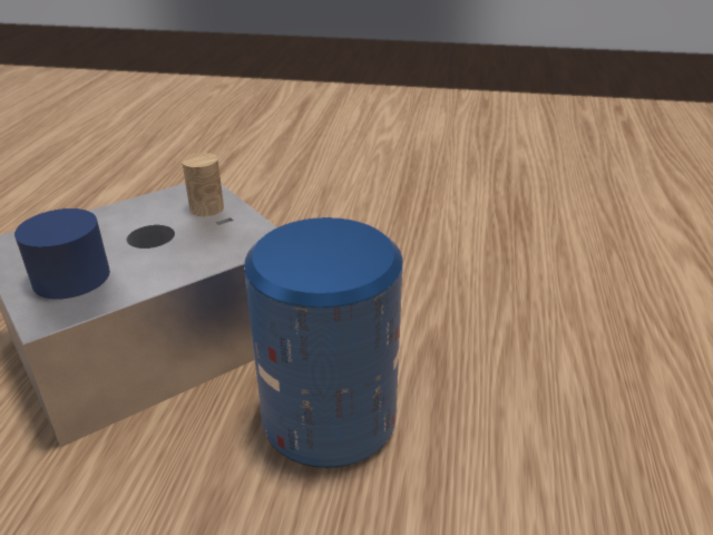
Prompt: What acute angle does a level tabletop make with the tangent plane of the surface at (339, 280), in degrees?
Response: 0°.

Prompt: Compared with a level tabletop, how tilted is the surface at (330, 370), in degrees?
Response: 90°.

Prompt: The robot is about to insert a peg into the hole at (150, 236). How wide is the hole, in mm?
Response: 28 mm.

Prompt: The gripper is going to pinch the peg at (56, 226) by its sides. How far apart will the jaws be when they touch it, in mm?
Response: 40 mm.

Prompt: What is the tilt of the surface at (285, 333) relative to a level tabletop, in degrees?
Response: 90°.

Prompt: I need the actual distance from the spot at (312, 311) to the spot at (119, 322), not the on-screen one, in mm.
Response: 119 mm.

